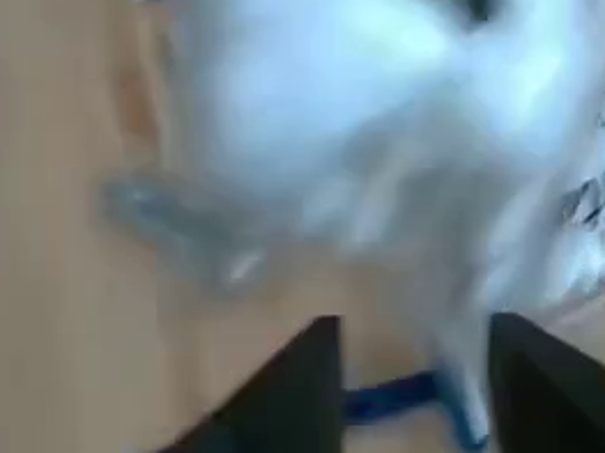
Check whether the distance from the camera to point (290, 97) exceeds 22cm. Nope.
Looking at this photo, would you say point (83, 237) is nearer to the camera than point (585, 283)? Nope.
Which is the far one, point (63, 143) or point (394, 357)? Tell me briefly. point (63, 143)
What is the depth value of point (127, 31)? Tell me briefly. Roughly 32.8cm.
Give the 3D distance separating point (63, 143) and point (394, 357). Tell me briefly. approx 16.9cm
Estimate the camera's range to point (24, 51). Answer in a sentence. It's roughly 34.5cm from the lens.
